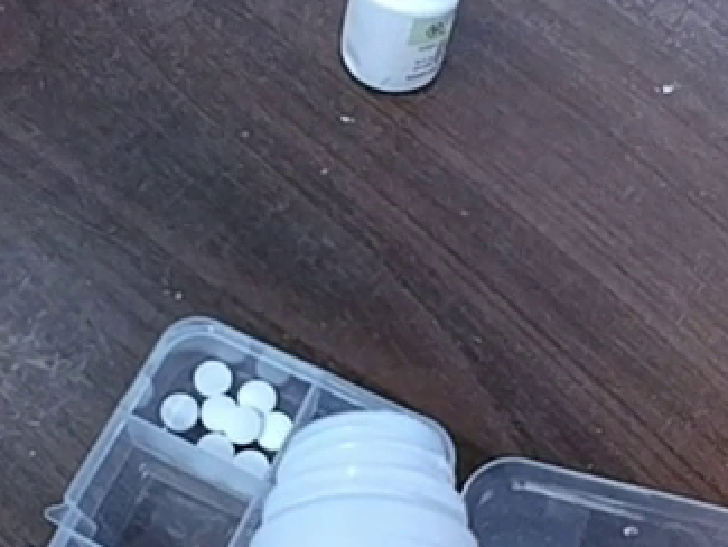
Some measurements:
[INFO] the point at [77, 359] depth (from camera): 6.4 inches.
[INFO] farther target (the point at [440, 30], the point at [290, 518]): The point at [440, 30].
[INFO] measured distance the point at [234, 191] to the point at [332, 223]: 1.0 inches.
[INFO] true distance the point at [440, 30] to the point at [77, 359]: 4.9 inches.
